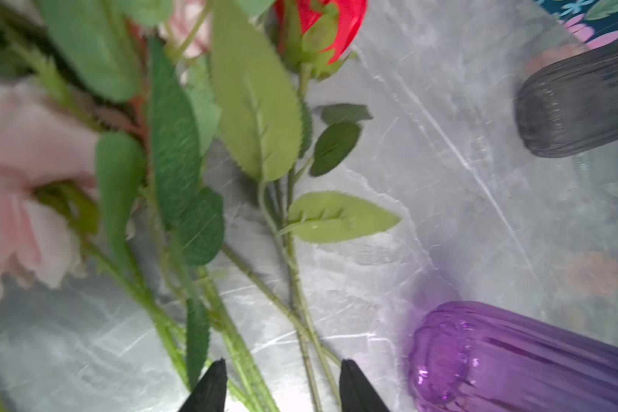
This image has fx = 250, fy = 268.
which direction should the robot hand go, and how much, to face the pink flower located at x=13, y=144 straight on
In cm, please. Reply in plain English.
8 cm to the left and 8 cm up, then it's aligned.
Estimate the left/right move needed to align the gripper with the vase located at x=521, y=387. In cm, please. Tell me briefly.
About 14 cm to the right, I think.
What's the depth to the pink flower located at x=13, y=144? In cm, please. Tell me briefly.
Roughly 7 cm from the viewpoint.
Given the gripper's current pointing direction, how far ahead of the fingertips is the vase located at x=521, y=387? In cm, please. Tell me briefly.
3 cm.
